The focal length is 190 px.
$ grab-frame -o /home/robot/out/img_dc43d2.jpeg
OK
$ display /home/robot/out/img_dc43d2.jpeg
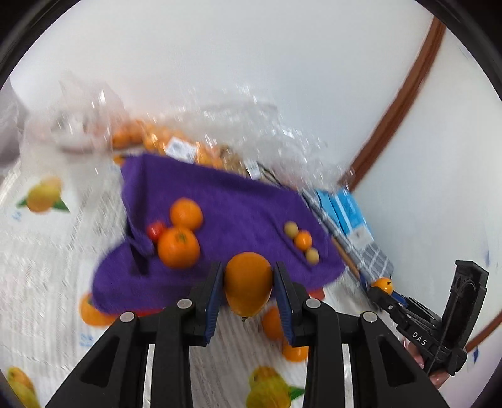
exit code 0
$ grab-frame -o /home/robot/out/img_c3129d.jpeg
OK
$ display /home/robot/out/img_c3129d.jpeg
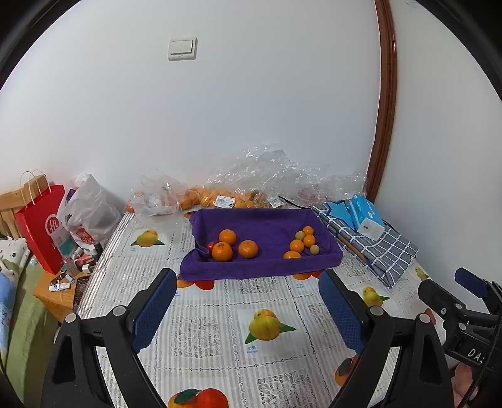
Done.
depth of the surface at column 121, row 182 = 59.3 centimetres
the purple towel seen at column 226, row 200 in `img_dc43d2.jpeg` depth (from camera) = 32.4 centimetres
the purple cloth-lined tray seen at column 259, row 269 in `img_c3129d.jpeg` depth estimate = 37.3 centimetres
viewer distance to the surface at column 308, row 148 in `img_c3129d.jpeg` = 65.7 centimetres
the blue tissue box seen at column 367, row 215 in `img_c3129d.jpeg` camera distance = 48.0 centimetres
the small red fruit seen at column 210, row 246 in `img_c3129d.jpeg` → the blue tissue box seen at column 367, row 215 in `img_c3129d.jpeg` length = 43.4 centimetres
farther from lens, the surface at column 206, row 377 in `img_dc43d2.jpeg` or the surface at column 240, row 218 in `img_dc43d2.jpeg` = the surface at column 240, row 218 in `img_dc43d2.jpeg`
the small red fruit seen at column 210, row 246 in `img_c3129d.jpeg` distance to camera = 41.6 centimetres
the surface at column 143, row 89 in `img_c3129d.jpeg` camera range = 44.9 centimetres
